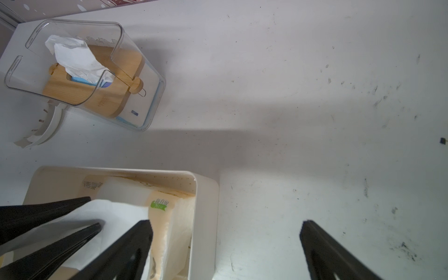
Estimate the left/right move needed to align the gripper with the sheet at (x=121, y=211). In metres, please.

0.104 metres left.

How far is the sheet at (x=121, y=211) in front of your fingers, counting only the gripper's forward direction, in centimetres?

4.6 centimetres.

